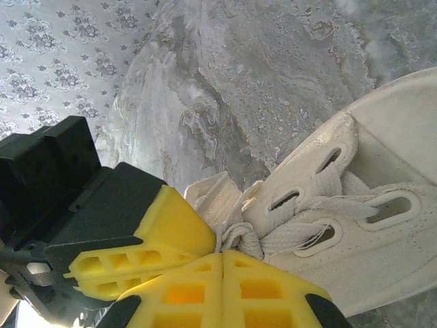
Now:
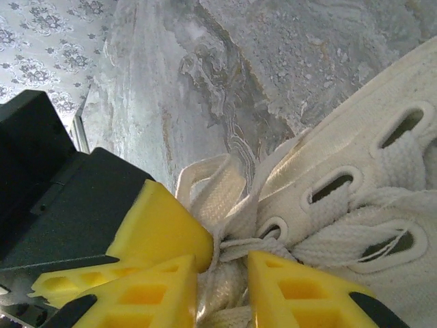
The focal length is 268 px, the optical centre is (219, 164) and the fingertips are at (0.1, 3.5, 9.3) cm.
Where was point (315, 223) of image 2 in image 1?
[272, 223]
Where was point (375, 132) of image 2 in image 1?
[314, 164]
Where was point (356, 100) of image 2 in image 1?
[305, 144]
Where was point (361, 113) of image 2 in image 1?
[308, 152]
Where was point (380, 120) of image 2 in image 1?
[318, 156]
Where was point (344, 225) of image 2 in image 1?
[290, 223]
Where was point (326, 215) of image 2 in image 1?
[279, 218]
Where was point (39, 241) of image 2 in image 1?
[80, 226]
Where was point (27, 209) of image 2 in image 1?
[65, 208]
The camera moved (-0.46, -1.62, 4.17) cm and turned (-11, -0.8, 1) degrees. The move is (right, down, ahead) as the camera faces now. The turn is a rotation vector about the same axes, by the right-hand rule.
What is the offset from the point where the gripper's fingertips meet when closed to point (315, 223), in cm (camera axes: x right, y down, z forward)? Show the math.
Same point in image 1: (272, 223)
Lens distortion: small
Without the rotation = (272, 223) rotated by (11, 0.8, -1) degrees = (275, 170)
Parallax in y = 170 - 223 = -53 px
Pixels from centre = 170 - 164 = 6 px
Depth = (focal length × move down - pixels from centre × move ahead) / parallax = (268 × (-1.62) - 6 × 4.17) / (-53) = (-434.16 - 25.02) / (-53) = -459.18 / (-53) = 8.7 cm
Right of the camera = (x - centre x) × depth / focal length = (315 - 219) × 8.7 / 268 = 3.1 cm
Down from the camera = (y - centre y) × depth / focal length = (223 - 164) × 8.7 / 268 = 1.9 cm
Offset = (right, down, depth) - fingertips = (3.1, 1.9, 8.7) - (0.1, 3.5, 9.3) = (3.0, -1.6, -0.6) cm
Would closing now pinch that exact spot? maybe
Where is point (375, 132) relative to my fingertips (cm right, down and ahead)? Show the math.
Same point in image 1: (314, 164)
Lens distortion: small
Without the rotation = (314, 164) rotated by (11, 0.8, -1) degrees = (320, 110)
Parallax in x = 320 - 375 = -55 px
Pixels from centre = 320 - 219 = 101 px
Depth = (focal length × move right - pixels from centre × move ahead) / parallax = (268 × (-0.46) - 101 × 4.17) / (-55) = (-123.28 - 421.17) / (-55) = -544.45 / (-55) = 9.9 cm
Right of the camera = (x - centre x) × depth / focal length = (375 - 219) × 9.9 / 268 = 5.8 cm
Down from the camera = (y - centre y) × depth / focal length = (132 - 164) × 9.9 / 268 = -1.2 cm
Offset = (right, down, depth) - fingertips = (5.8, -1.2, 9.9) - (0.1, 3.5, 9.3) = (5.7, -4.7, 0.6) cm
Would closing now pinch that exact spot? no
